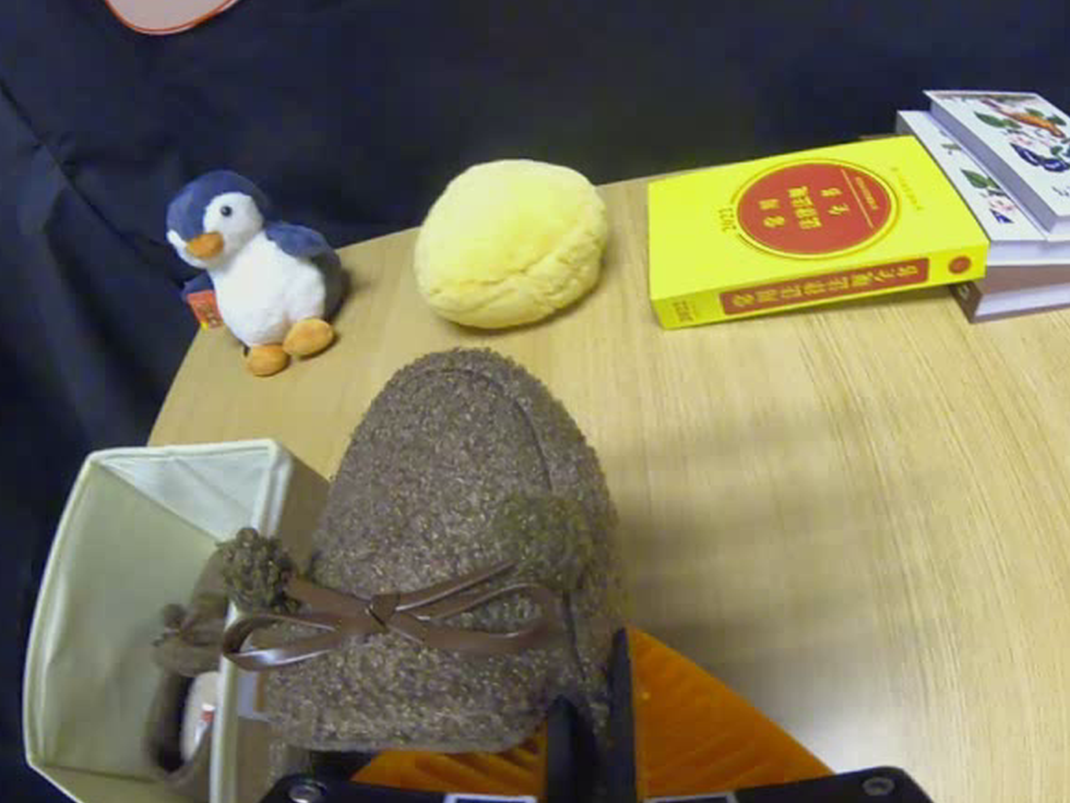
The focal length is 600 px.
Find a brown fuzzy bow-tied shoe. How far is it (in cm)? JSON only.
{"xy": [434, 628], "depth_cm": 10.8}
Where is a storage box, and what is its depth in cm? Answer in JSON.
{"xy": [163, 499], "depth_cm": 33.2}
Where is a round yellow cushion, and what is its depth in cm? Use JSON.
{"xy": [515, 231], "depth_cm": 43.8}
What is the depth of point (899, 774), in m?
0.064
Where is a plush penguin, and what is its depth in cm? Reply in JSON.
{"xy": [270, 263], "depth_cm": 49.7}
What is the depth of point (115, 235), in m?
0.700
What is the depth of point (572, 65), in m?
0.545
